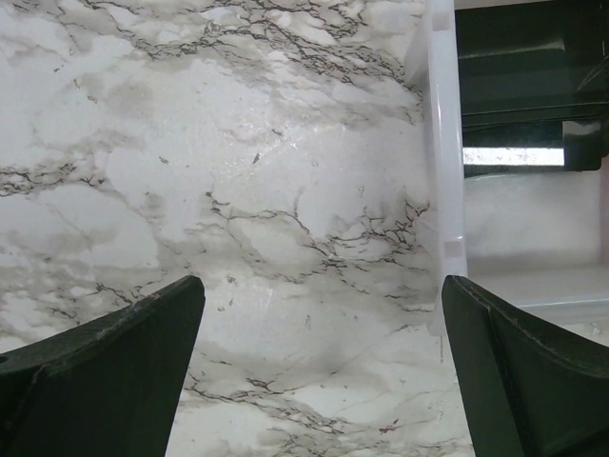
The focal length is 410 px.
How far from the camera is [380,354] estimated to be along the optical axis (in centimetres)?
25.3

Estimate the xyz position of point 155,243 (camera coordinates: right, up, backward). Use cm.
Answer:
(-9.0, -0.9, -26.1)

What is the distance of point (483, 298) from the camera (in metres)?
0.112

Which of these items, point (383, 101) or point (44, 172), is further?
point (44, 172)

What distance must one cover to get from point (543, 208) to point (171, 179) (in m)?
0.221

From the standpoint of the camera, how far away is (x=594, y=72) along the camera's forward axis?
0.644 ft

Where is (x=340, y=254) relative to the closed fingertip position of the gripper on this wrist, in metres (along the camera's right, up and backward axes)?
(0.014, 0.005, -0.100)

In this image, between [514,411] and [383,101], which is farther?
[383,101]

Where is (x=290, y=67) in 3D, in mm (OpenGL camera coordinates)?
(-7, 92, -238)

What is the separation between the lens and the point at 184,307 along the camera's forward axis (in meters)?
0.133

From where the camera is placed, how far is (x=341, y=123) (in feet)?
0.783

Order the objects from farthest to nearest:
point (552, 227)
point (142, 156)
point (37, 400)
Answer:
point (142, 156) > point (552, 227) > point (37, 400)

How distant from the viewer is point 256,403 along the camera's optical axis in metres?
0.267

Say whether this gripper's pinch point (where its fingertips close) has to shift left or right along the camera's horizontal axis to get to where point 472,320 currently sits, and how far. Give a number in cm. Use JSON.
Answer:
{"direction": "right", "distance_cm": 4.1}

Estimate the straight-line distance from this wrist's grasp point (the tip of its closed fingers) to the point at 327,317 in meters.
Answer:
0.111

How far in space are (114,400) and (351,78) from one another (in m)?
0.200

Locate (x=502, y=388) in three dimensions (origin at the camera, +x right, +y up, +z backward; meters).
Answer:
(0.047, -0.038, -0.092)

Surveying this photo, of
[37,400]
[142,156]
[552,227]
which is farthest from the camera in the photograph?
[142,156]

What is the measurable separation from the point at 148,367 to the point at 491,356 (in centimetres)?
8.7

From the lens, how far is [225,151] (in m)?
0.249

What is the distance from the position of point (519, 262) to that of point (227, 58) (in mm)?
208

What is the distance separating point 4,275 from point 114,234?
0.256 feet

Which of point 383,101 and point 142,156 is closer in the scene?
point 383,101

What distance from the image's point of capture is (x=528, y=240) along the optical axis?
0.232 meters

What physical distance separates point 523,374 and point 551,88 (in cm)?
17.7

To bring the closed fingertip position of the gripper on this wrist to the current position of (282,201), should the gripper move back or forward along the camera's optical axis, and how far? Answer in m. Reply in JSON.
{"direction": "forward", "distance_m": 0.100}

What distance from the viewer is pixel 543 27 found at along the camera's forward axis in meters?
0.199
